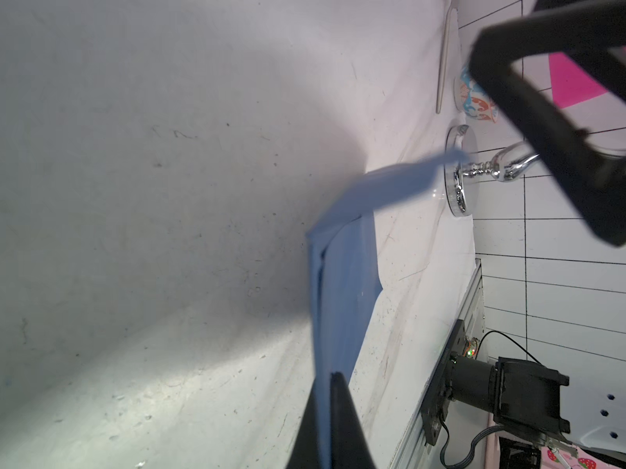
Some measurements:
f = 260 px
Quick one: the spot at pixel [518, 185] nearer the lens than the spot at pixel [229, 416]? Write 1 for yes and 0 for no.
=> 0
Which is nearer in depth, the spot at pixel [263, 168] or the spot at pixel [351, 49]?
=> spot at pixel [263, 168]
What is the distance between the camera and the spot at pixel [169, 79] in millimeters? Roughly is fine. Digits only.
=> 117
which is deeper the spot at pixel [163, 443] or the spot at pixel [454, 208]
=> spot at pixel [454, 208]
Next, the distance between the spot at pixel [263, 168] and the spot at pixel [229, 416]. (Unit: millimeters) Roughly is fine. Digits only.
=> 132
